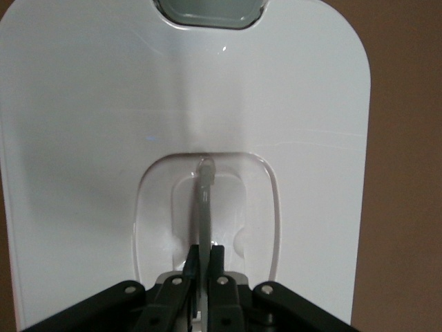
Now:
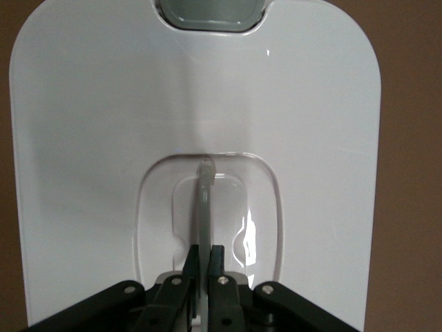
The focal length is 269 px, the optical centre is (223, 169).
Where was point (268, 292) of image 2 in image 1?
on the gripper
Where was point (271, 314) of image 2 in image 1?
on the gripper
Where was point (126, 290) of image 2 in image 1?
on the gripper
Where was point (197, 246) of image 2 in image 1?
on the gripper
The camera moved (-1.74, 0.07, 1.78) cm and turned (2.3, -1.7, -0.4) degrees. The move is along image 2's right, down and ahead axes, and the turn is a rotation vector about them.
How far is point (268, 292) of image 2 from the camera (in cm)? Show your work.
In image 1: it moves with the camera, so can't triangulate
Estimated depth ~ 10.9 cm
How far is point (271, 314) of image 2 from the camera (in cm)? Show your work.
In image 1: it moves with the camera, so can't triangulate
Estimated depth ~ 10.4 cm
